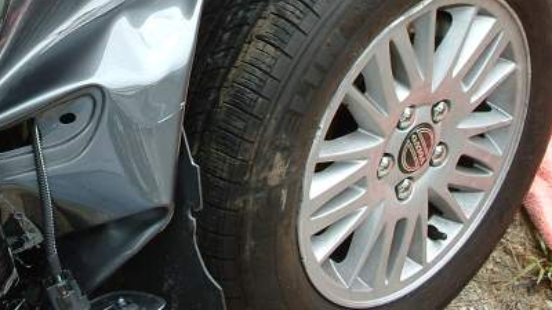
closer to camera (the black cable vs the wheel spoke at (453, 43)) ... the black cable
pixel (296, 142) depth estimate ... 178 centimetres
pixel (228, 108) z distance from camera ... 175 centimetres
